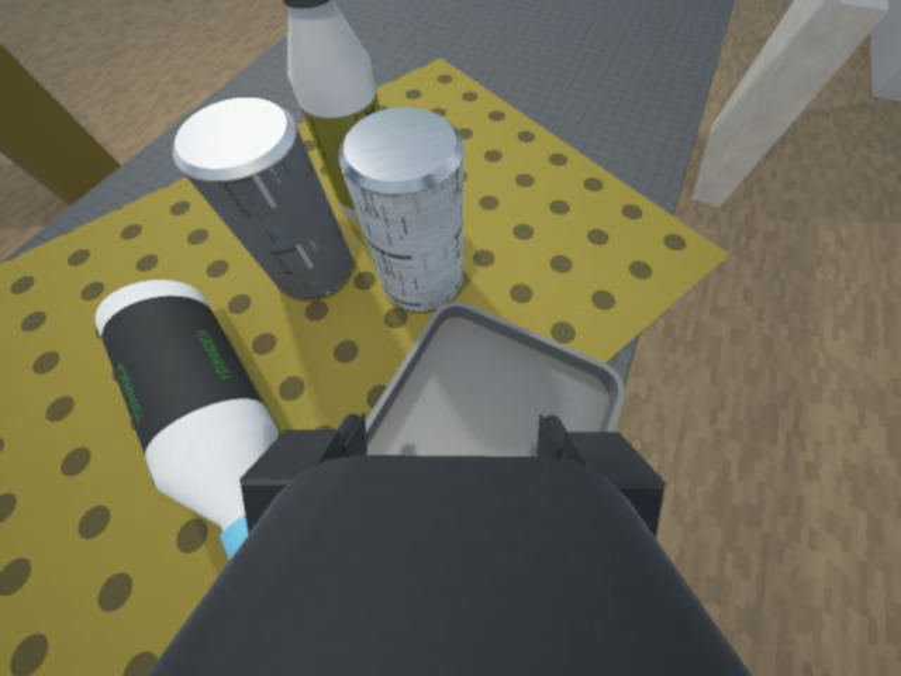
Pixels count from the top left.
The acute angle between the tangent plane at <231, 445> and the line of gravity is 47°.
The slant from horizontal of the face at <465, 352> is 0°.
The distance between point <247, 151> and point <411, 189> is 90 mm.
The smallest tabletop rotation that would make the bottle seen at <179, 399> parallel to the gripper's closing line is 52°.
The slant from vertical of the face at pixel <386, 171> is 90°.
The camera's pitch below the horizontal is 64°.
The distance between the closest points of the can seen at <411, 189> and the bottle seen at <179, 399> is 109 mm.
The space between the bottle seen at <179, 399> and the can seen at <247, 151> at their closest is 44 mm.
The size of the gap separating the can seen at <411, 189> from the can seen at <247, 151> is 26 mm.
